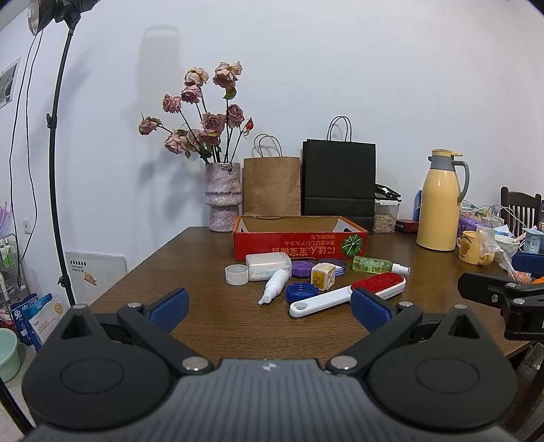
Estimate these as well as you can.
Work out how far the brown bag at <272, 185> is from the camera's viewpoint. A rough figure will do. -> ~88 cm
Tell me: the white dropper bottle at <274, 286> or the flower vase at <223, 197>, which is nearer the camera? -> the white dropper bottle
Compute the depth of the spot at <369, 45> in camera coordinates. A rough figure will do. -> ~81 cm
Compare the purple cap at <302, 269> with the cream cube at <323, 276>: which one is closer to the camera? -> the cream cube
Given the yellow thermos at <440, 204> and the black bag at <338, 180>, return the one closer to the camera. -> the yellow thermos
